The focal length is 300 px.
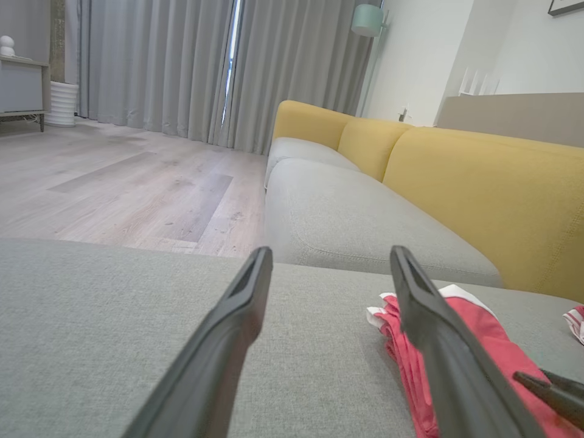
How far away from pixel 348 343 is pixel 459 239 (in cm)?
68.3

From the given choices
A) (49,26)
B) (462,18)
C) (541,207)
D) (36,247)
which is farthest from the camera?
(49,26)

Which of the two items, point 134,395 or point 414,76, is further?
point 414,76

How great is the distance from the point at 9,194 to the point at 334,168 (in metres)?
1.375

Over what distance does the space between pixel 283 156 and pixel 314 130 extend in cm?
115.1

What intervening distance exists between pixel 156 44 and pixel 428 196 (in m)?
3.277

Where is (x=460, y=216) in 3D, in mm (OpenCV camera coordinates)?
(567, -11, 944)

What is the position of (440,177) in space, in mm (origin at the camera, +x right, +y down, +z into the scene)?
(578, -163, 1110)

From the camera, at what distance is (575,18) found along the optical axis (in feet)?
3.938

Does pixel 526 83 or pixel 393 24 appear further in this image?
pixel 393 24

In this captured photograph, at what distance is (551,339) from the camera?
33.9cm

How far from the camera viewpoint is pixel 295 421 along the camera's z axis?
0.646ft

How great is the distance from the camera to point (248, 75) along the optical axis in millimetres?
3366

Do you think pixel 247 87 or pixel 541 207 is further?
pixel 247 87

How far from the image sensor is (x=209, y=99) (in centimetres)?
342.0

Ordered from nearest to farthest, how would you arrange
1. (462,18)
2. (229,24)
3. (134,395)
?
(134,395) → (462,18) → (229,24)

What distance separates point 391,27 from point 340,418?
3.440 m

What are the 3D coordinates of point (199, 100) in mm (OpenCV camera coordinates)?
(-989, -1286, 3414)

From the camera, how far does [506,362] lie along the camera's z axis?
240 millimetres

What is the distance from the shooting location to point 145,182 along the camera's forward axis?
70.89 inches

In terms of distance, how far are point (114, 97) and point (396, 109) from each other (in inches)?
113.66

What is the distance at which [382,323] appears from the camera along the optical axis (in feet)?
0.856

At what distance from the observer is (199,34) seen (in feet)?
10.540
